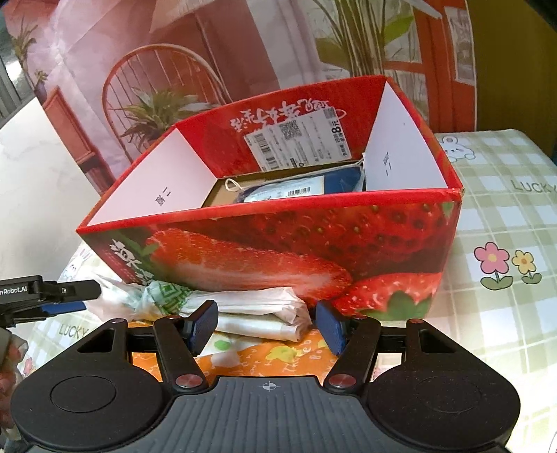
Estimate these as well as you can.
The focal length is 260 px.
### Which is closer to the camera if you compare the point at (186, 103) and the point at (351, 229)?
[1] the point at (186, 103) [2] the point at (351, 229)
2

### Which is closer to the camera if you compare the point at (435, 321) and the point at (88, 208)?
[1] the point at (435, 321) [2] the point at (88, 208)
1

### Which is closer to the camera if you compare the point at (173, 238) and the point at (274, 37)?
[1] the point at (173, 238) [2] the point at (274, 37)
1

### Checking: how far is the point at (285, 98) from my camera right now?
[1] 28.4 cm [2] 80.4 cm [3] 47.8 cm
1

### What's the 3D distance the point at (351, 229) to the point at (285, 98)?
[1] 23.7 cm [2] 45.2 cm [3] 86.3 cm [4] 164.7 cm
1

